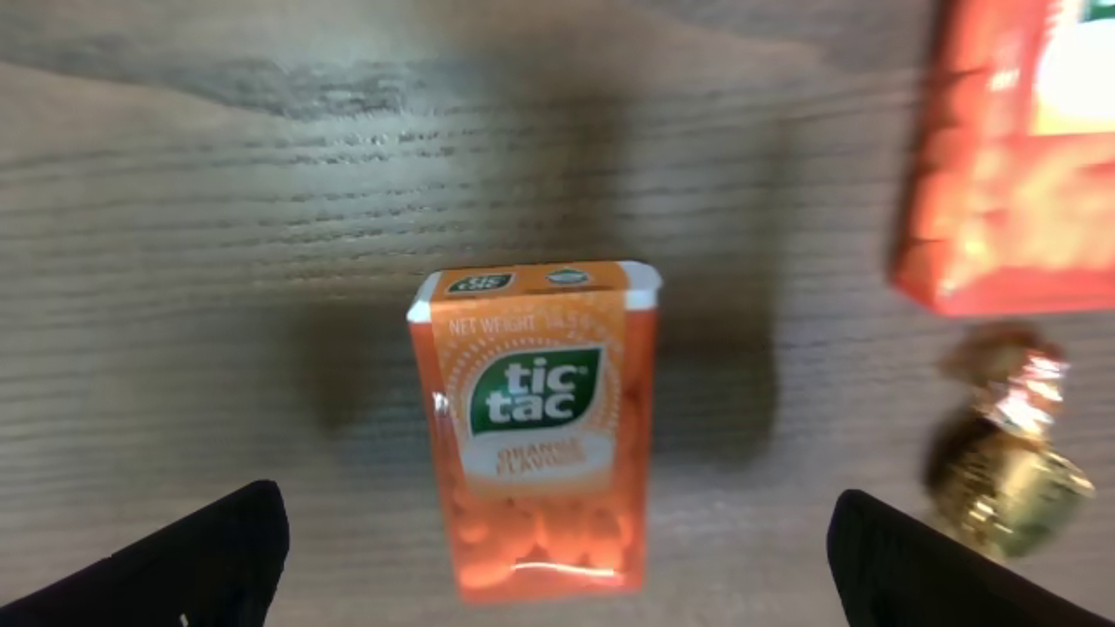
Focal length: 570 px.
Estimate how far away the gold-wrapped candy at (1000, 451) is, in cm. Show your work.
Actual span: about 4.5 cm
Edges: (975, 330), (1023, 555)
Span in the image = sqrt((1023 - 975)^2 + (555 - 330)^2) = 230 px
Distance from the camera = focal length * actual span / span in the image = 570 * 4.5 / 230 = 11.2 cm
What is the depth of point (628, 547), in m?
0.103
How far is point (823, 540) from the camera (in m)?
0.122
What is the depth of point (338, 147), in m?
0.089
